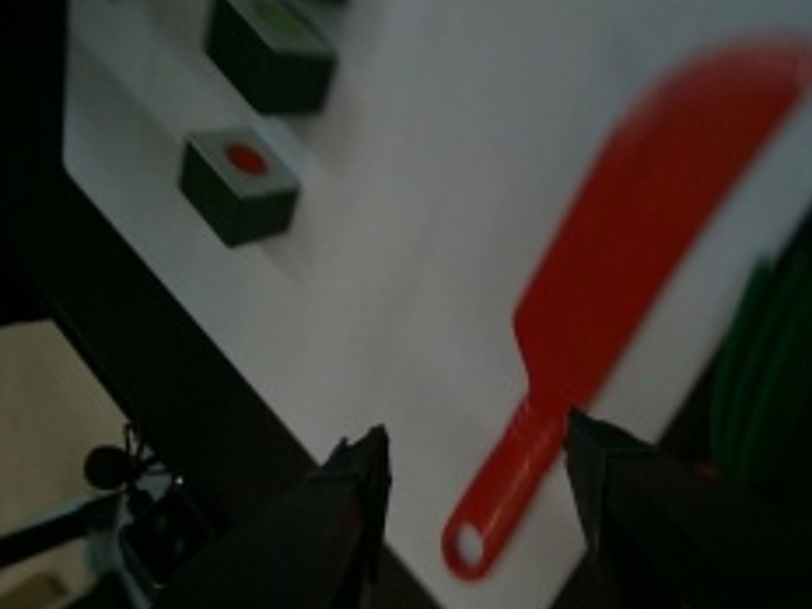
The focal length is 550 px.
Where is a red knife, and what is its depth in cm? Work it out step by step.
Location: (614, 253)
Endpoints: (547, 252), (643, 316)
Apparent size = sqrt((643 - 547)**2 + (316 - 252)**2) = 115 px
Real size ~ 4.1 cm
Depth = focal length * real size / apparent size = 550 * 4.1 / 115 = 19.6 cm
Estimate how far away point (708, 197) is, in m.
0.184
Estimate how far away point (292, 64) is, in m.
0.236
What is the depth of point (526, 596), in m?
0.244
